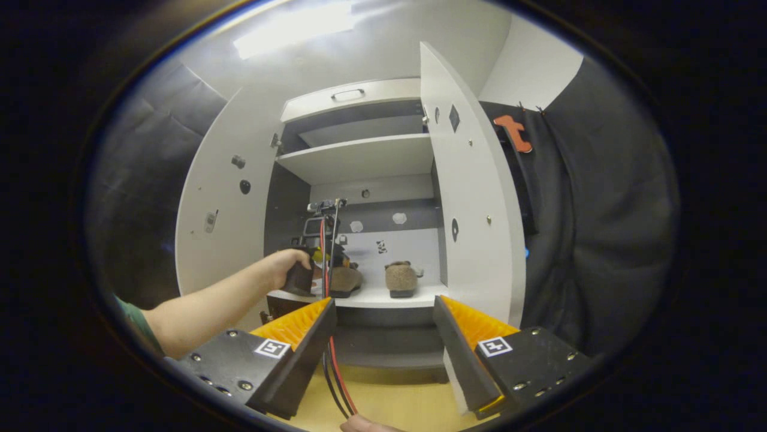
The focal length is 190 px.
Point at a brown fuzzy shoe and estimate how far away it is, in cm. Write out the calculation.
Pixel: (400, 273)
Edge pixels: (385, 280), (416, 278)
Span in the image = √((416 - 385)² + (280 - 278)²) = 31 px
Physical span ≈ 7.1 cm
Distance from the camera = focal length · physical span / span in the image = 190 · 7.1 / 31 = 43.5 cm
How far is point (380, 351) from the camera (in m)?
0.418
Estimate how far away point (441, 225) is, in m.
0.545
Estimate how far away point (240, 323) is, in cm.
28.0
